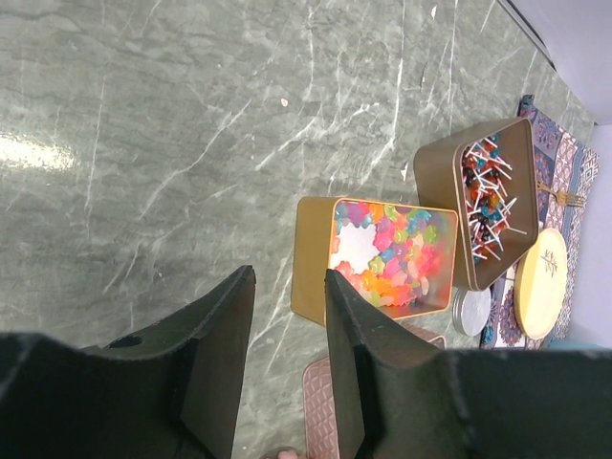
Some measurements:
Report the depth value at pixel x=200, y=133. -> Relative to the camera, pixel x=200, y=133 sits at a depth of 288 mm.
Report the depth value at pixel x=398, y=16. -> Relative to the camera, pixel x=398, y=16 sits at a depth of 408 mm.
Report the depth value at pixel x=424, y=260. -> Relative to the camera, pixel x=424, y=260 sits at a depth of 444 mm.
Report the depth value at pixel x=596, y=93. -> Relative to the camera, pixel x=596, y=93 sits at a depth of 733 mm.
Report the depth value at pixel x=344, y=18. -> Relative to the camera, pixel x=344, y=18 sits at a depth of 363 mm.
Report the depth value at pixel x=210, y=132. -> Relative to the camera, pixel x=210, y=132 sits at a depth of 293 mm.
